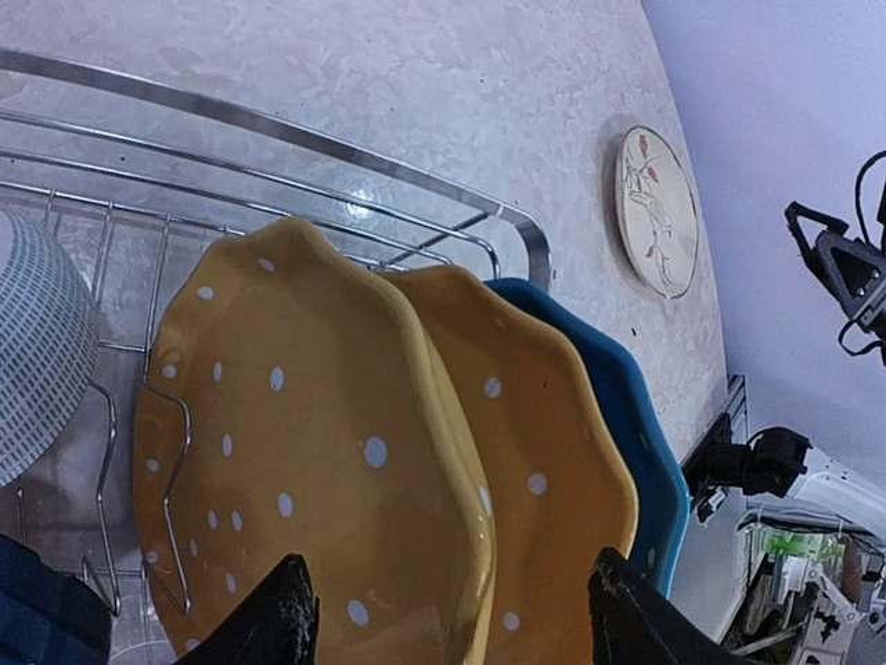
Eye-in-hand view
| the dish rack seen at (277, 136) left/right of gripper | left |
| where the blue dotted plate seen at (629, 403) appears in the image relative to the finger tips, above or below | above |
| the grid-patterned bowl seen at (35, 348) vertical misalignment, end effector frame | up by 1.5 in |
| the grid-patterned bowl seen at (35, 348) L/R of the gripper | left |
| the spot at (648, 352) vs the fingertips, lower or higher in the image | higher |
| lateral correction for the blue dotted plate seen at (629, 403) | right by 2.4 in |
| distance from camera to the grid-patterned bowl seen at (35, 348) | 4.0 in |
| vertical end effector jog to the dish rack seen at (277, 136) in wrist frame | up by 3.2 in |
